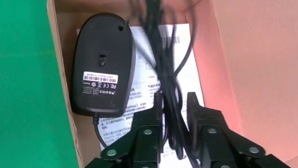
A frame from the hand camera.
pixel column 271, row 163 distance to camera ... 8.8 centimetres.
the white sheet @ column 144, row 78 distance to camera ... 28.5 centimetres.
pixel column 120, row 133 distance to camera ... 26.4 centimetres.
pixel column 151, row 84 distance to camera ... 28.7 centimetres.
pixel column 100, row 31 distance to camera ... 23.1 centimetres.
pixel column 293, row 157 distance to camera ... 30.7 centimetres.
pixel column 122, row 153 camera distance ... 9.9 centimetres.
